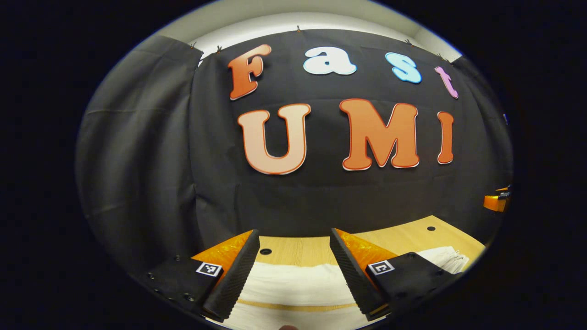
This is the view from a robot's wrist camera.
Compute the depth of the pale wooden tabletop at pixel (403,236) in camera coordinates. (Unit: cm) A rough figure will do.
46 centimeters.
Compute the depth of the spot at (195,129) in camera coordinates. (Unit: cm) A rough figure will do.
56 centimeters.
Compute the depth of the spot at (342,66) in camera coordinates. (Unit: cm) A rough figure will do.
42 centimeters.
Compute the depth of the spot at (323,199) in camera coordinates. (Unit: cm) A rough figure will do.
56 centimeters.
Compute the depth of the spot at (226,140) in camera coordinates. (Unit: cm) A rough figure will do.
56 centimeters.
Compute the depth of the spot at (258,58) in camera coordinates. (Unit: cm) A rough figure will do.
47 centimeters.
